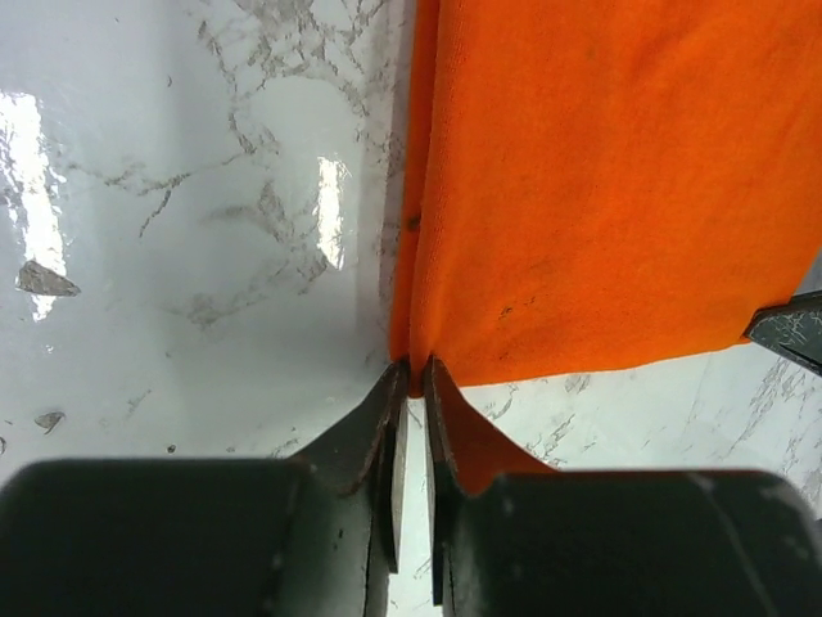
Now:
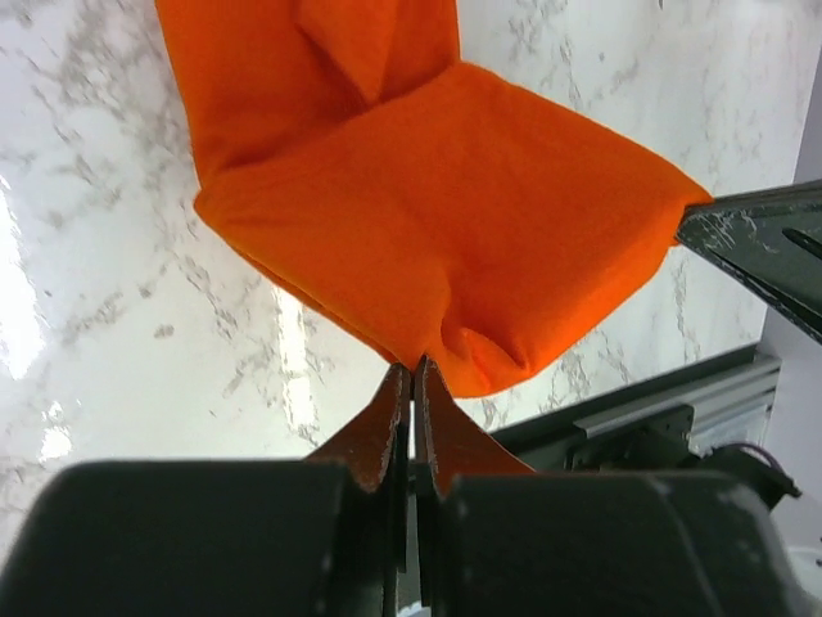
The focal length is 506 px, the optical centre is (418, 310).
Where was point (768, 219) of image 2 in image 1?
moved
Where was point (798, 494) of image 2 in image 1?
out of view
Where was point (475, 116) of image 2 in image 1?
out of view
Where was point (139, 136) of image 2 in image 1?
[384, 149]
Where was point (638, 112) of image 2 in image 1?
out of view
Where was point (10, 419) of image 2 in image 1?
out of view
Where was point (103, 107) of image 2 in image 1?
[331, 81]
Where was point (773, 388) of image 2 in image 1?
out of view
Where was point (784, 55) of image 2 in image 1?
out of view
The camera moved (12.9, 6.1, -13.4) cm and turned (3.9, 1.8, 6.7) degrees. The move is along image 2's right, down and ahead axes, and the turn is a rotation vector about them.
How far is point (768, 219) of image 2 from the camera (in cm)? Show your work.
Match in image 1: it moved, so can't triangulate
Depth by eye ≈ 17.9 cm
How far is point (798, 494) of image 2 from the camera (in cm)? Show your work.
Match in image 1: out of view, so can't triangulate
Depth by eye ≈ 41.7 cm
